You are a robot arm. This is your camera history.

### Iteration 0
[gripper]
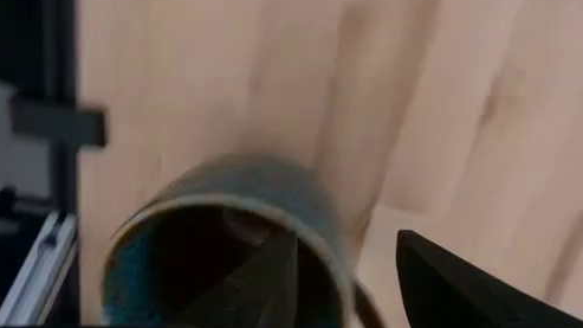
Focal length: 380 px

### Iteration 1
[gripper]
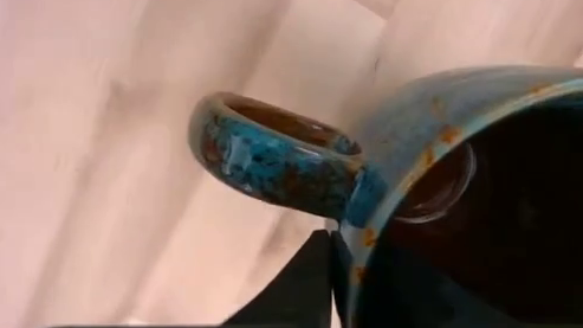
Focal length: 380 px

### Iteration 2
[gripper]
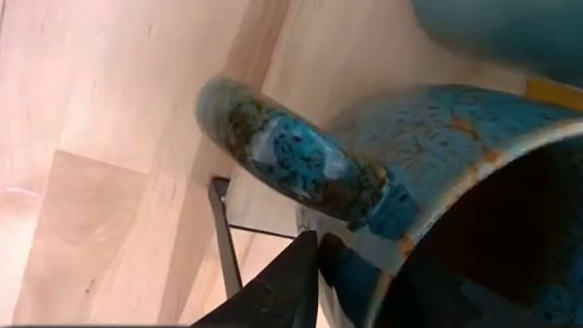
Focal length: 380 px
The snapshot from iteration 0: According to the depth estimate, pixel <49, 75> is 23.5 centimeters from the camera.
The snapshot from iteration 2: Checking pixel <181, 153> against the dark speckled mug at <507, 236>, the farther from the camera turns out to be pixel <181, 153>.
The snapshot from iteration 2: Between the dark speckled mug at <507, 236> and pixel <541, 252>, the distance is 1.2 centimeters.
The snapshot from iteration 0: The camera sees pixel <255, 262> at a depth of 8.4 centimeters.
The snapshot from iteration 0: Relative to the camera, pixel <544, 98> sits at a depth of 21.2 centimeters.
